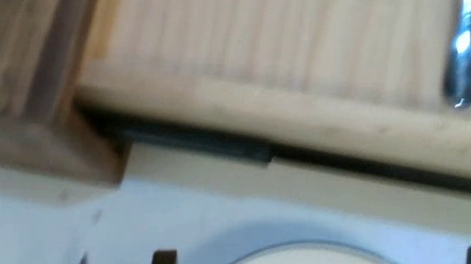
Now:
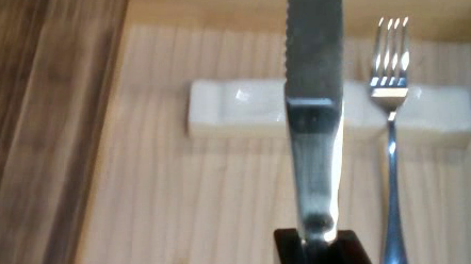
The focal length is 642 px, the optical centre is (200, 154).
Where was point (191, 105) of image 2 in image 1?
out of view
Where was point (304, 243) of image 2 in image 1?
moved
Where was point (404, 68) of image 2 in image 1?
out of view
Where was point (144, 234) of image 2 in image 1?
[178, 21]
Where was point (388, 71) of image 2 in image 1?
out of view
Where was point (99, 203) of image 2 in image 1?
out of view
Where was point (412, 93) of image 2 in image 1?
out of view
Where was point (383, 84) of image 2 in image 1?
out of view
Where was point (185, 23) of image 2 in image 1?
out of view
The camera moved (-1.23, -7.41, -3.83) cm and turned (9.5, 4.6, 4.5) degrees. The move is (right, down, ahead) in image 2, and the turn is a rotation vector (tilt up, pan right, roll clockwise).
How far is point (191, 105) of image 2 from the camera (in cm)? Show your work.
Same point in image 1: out of view, so can't triangulate
Depth by eye ~ 49.7 cm
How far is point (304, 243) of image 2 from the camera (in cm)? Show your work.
Same point in image 1: it moved, so can't triangulate
Depth by eye ~ 17.2 cm
